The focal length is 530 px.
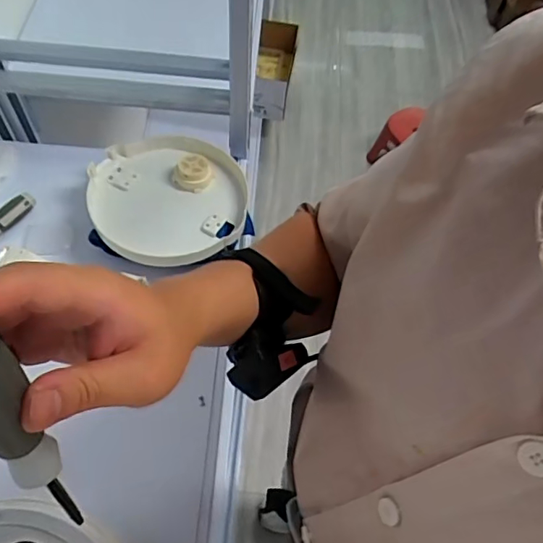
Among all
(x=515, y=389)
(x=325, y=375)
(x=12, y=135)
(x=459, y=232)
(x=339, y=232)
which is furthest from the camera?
(x=12, y=135)

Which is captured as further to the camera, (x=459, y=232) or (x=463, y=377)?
(x=459, y=232)

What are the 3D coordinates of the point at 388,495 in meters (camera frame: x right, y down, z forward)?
(0.068, 0.131, 0.309)

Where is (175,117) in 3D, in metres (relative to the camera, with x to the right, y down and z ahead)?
(-0.159, -0.256, 0.878)

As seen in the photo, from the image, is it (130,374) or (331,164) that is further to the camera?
(331,164)

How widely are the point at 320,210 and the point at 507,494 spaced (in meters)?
0.284

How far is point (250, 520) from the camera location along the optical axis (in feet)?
4.687

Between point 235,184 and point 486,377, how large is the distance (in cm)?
54.9

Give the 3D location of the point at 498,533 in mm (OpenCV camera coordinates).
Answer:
(100, 116, 233)

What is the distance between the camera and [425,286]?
0.290 m

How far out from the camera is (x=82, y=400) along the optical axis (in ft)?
0.787

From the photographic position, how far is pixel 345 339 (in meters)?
0.358

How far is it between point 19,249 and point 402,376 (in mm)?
546

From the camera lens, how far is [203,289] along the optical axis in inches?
13.00

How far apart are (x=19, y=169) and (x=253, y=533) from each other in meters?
1.114

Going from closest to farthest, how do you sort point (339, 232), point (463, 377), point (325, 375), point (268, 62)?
point (463, 377)
point (325, 375)
point (339, 232)
point (268, 62)

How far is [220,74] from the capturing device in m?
0.762

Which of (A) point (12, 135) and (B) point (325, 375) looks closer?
(B) point (325, 375)

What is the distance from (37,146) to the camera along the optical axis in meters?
0.817

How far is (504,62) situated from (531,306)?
0.131m

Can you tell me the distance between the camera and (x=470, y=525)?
0.249m

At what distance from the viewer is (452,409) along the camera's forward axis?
25.9 cm

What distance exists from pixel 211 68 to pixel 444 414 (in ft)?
2.102
